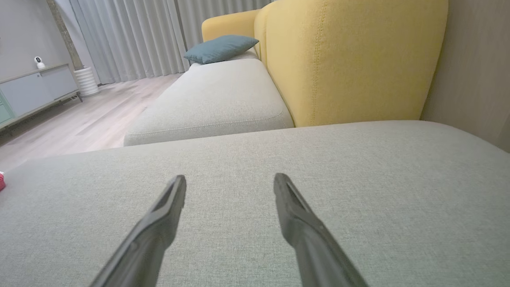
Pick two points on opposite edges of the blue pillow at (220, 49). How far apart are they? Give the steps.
Physical size ~ 52.9 cm
Endpoints: (189, 60), (253, 38)
Size in the image = sqrt((253 - 189)**2 + (60 - 38)**2) = 68 px
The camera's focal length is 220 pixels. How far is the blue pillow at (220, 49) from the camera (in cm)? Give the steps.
Depth = focal length * physical size / size in the image = 220 * 52.9 / 68 = 171.1 cm
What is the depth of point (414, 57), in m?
0.475
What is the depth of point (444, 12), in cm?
42.8
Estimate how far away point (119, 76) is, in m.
3.786
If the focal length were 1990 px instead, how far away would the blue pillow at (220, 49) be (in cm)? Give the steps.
Depth = focal length * physical size / size in the image = 1990 * 52.9 / 68 = 1548.1 cm
